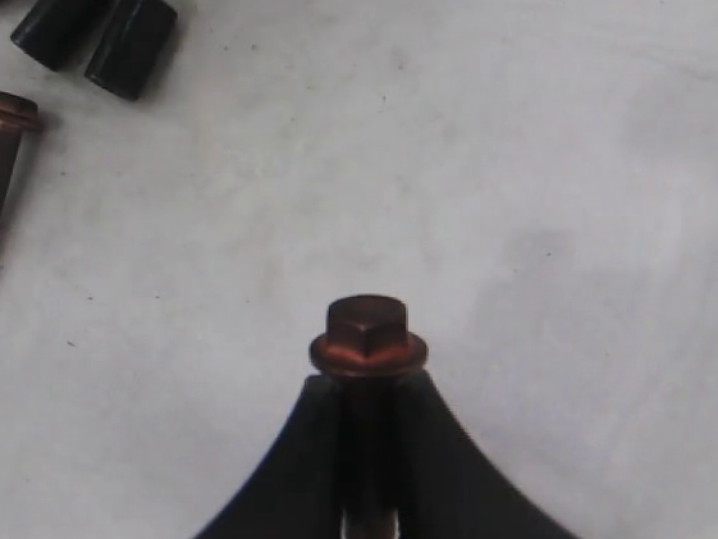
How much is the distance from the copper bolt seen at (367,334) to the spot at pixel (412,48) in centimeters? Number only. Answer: 13
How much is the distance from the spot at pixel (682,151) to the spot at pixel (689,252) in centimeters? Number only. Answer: 3
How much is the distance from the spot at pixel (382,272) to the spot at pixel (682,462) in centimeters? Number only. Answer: 10
